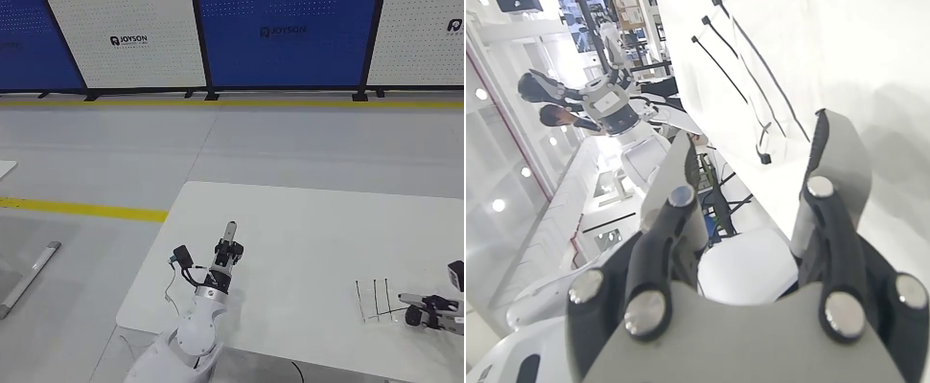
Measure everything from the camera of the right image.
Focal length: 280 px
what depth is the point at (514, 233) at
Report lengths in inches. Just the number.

222.1

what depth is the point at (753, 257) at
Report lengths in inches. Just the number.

20.9

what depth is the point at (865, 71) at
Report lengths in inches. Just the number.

3.6

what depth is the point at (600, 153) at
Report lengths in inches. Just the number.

263.3

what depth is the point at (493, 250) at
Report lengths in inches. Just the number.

208.6

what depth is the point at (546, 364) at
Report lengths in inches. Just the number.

19.8

